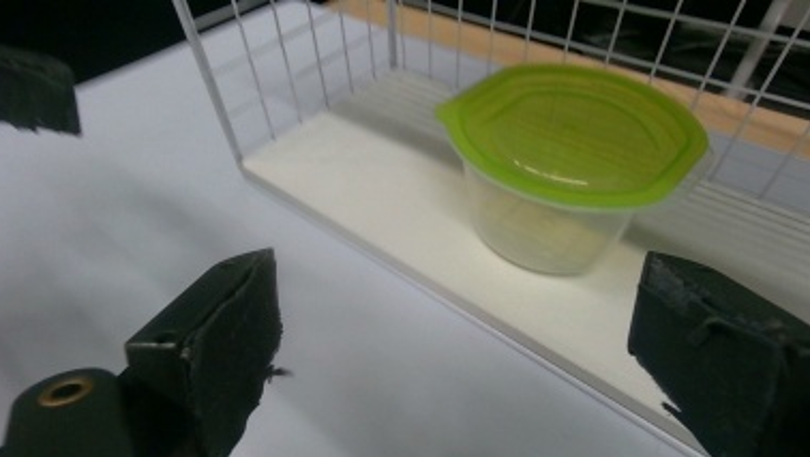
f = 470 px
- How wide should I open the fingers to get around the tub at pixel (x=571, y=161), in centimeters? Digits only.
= 10
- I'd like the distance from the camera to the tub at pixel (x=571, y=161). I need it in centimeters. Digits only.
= 19
